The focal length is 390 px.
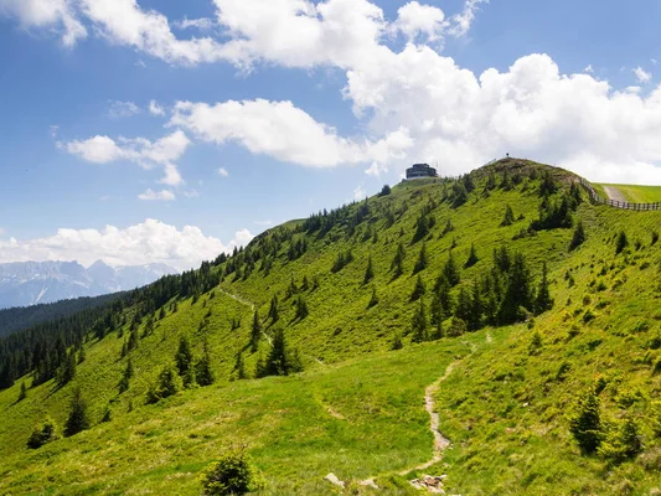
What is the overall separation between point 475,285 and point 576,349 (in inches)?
1575

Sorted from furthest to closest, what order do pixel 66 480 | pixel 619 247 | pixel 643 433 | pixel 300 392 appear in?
pixel 619 247 → pixel 300 392 → pixel 66 480 → pixel 643 433

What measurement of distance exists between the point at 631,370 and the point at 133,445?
29.9m

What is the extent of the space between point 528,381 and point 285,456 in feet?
50.8

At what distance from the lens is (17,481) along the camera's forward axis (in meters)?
22.8

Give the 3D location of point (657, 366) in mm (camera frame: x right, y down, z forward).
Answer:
(14829, 5379, 17759)

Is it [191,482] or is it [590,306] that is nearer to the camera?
[191,482]

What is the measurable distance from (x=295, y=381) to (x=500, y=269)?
53502 mm

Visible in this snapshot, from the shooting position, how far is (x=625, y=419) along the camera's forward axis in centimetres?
1422

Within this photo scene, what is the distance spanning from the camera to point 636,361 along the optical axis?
753 inches

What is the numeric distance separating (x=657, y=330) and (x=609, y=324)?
470cm

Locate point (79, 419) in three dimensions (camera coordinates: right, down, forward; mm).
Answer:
(-37108, 25476, 57336)

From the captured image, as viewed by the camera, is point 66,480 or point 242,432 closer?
point 66,480

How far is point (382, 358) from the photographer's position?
45.9 metres

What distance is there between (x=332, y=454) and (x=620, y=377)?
15.1 meters

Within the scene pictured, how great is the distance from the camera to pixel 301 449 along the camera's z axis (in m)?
23.5

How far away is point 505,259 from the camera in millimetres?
79041

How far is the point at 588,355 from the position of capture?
22.7 m

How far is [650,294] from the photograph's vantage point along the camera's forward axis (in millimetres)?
26001

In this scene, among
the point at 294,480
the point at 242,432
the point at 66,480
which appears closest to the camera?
the point at 294,480

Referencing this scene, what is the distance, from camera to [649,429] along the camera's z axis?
13885mm

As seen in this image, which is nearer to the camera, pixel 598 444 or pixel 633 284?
pixel 598 444

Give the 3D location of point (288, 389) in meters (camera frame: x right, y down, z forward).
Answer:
(-3.99, 13.44, 36.74)
